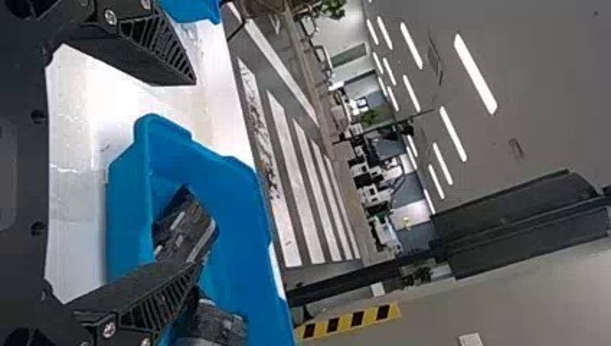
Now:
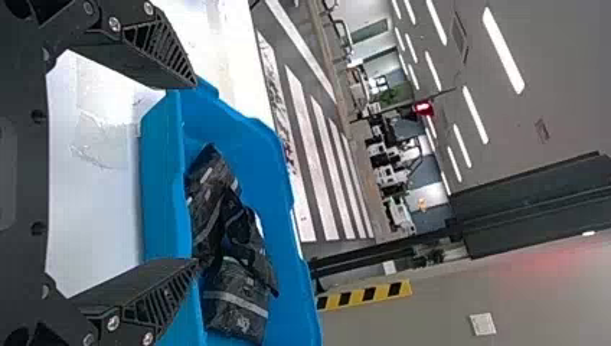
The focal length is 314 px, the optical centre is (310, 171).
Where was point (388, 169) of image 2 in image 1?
[372, 188]
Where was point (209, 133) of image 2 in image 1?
[184, 173]
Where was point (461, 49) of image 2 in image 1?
[437, 73]
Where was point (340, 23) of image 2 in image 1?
[320, 49]
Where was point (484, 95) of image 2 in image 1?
[461, 115]
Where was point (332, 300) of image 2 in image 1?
[319, 327]
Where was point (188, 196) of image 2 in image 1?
[157, 245]
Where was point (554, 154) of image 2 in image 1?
[529, 171]
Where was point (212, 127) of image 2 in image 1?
[186, 168]
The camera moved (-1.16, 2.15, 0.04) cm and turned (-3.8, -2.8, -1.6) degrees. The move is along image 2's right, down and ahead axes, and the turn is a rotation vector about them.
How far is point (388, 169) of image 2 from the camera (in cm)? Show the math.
In image 1: (372, 188)
Lens distortion: small
With the camera's turn undone = (372, 188) rotated by (3.8, 2.8, 1.6) degrees = (388, 169)
Parallax in x = 388 − 388 = 0 px, too small to triangulate
Estimated depth ≈ 852.8 cm
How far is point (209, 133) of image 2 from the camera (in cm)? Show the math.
In image 1: (184, 173)
Lens distortion: small
With the camera's turn undone = (184, 173) rotated by (3.8, 2.8, 1.6) degrees = (202, 149)
Parallax in y = 149 − 133 = 16 px
Pixels from centre = 149 − 171 = -22 px
Depth = (focal length × move down − pixels from centre × move ahead) ÷ parallax = (314 × 2.15 − (-22) × 0.04) ÷ 16 = (675.1 − (-0.88)) ÷ 16 = 675.98 ÷ 16 = 42.2 cm
